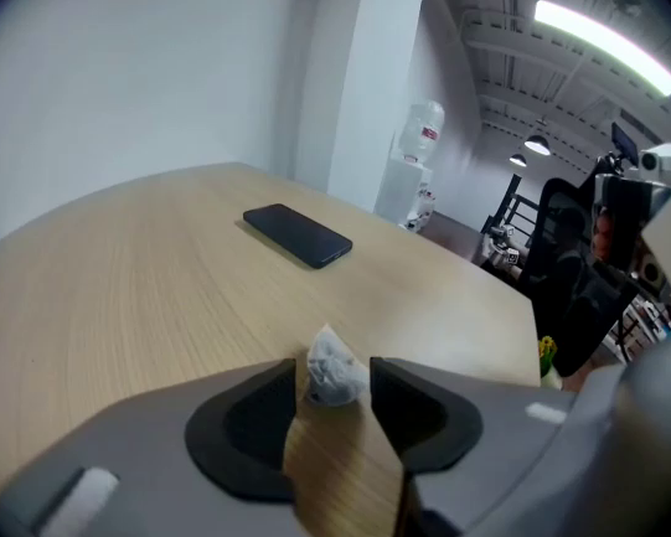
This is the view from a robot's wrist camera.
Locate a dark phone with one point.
(298, 235)
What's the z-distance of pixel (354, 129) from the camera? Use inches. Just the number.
29.9
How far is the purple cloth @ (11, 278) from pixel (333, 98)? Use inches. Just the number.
purple cloth not found
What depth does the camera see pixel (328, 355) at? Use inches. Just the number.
4.4
